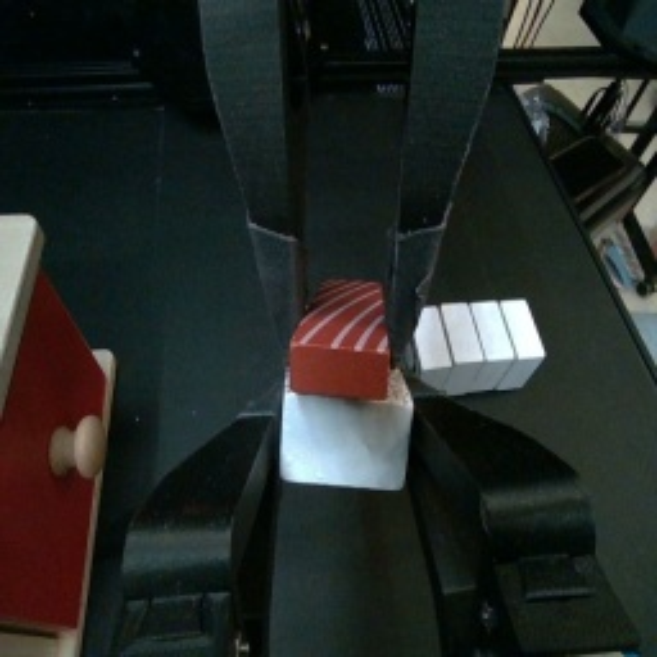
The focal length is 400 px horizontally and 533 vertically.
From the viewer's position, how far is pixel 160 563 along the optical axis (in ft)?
0.226

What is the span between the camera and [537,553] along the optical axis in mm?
72

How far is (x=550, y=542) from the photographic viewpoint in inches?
2.83

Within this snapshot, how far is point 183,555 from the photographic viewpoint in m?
0.069

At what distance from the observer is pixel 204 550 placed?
70mm

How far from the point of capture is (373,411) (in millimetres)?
104
